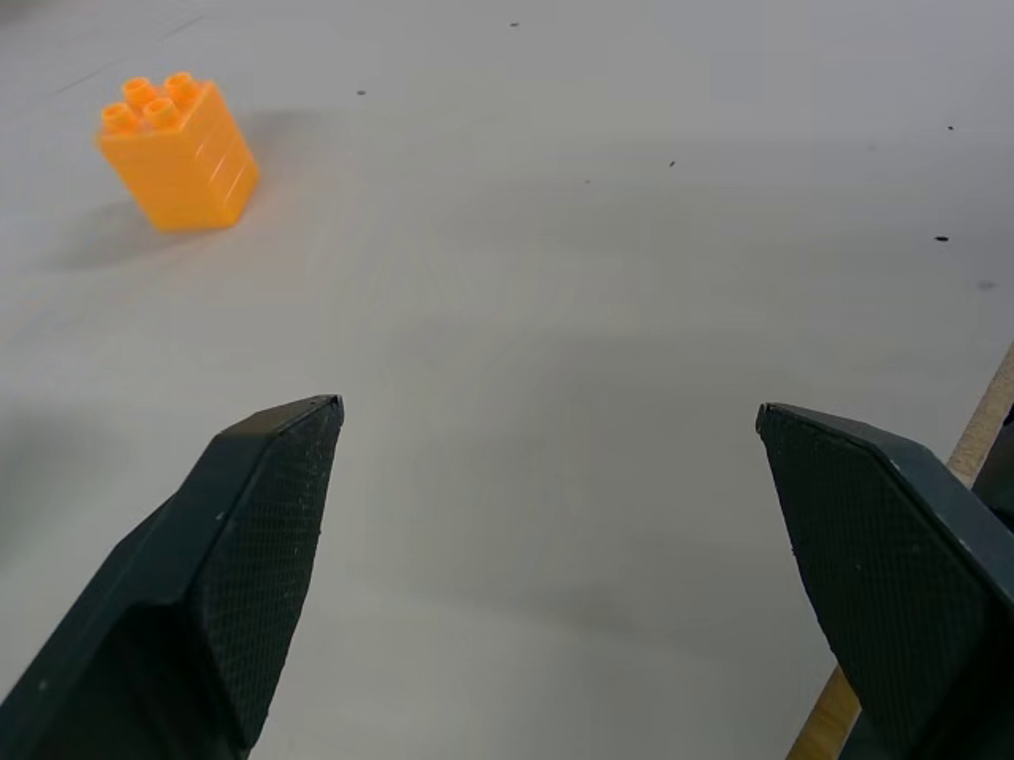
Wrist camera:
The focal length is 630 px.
Q: In this image, is the orange cube near (175, 143) narrower than 10 centimeters?
A: Yes.
